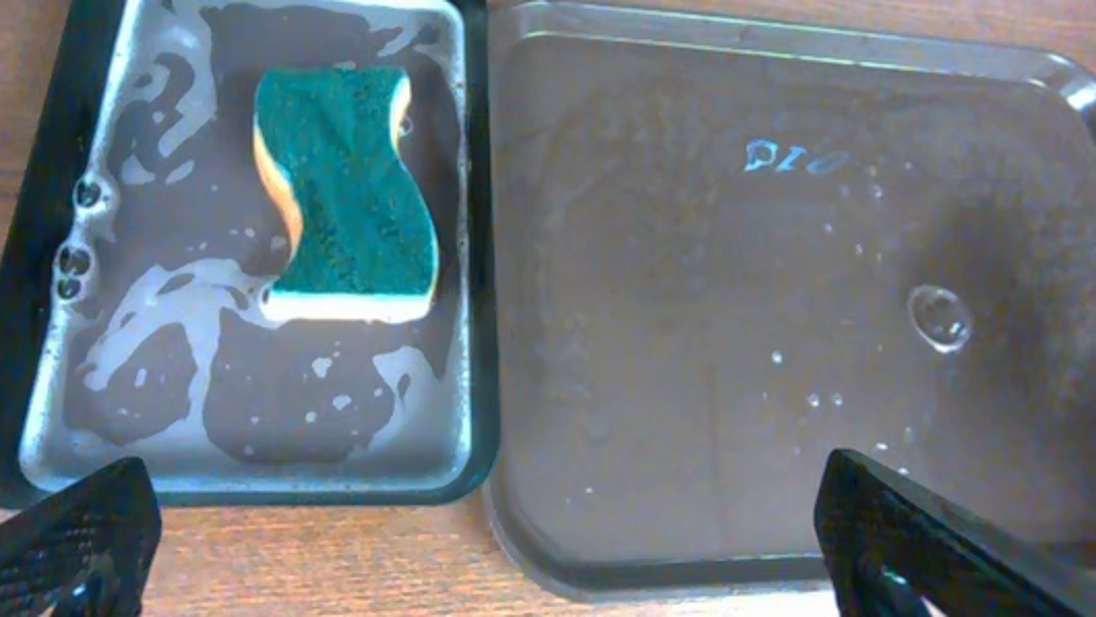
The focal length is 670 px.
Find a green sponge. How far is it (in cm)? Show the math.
Pixel: (346, 191)
Edge pixels: (271, 200), (418, 191)
Size in the image = √((418 − 271)² + (200 − 191)²) = 147 px
Real size ≈ 6.6 cm
Depth = focal length × real size ÷ size in the image = 670 × 6.6 ÷ 147 = 30.1 cm
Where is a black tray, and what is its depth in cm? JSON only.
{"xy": [25, 295], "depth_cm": 26.3}
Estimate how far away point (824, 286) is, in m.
0.346
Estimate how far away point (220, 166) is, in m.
0.314
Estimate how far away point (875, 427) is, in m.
0.320
